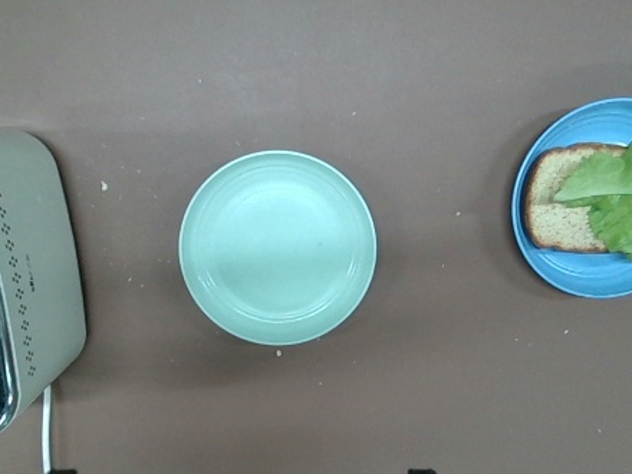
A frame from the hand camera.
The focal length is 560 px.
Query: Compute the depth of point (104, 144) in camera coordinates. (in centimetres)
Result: around 56.0 centimetres
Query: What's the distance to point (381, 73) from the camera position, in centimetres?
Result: around 56.6 centimetres
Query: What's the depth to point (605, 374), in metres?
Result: around 0.628 metres
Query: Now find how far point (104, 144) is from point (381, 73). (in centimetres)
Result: around 28.8 centimetres
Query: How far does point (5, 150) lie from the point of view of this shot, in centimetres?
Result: around 45.3 centimetres
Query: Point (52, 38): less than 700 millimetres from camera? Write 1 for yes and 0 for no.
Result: 1
